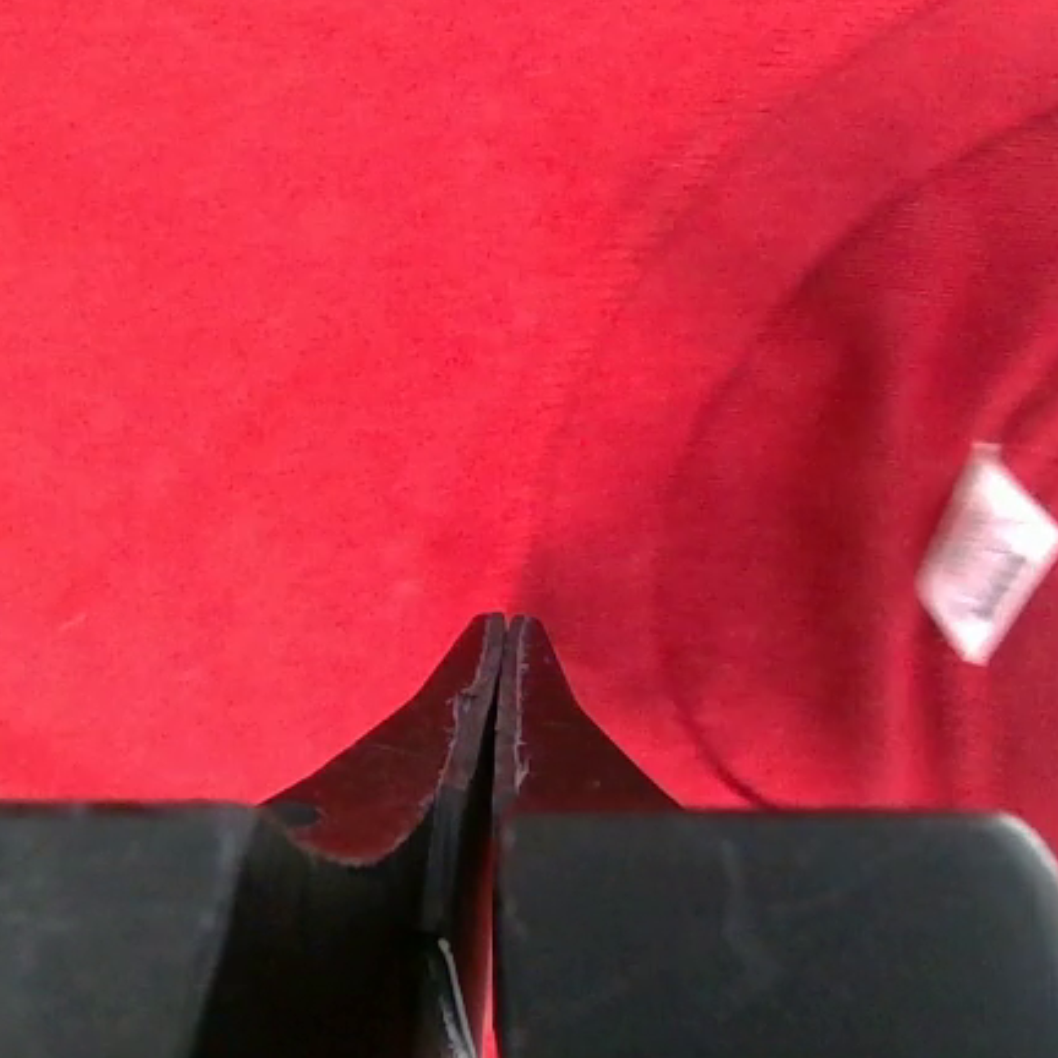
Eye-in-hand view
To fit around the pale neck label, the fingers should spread 1.7 cm.
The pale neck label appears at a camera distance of 15.0 cm.
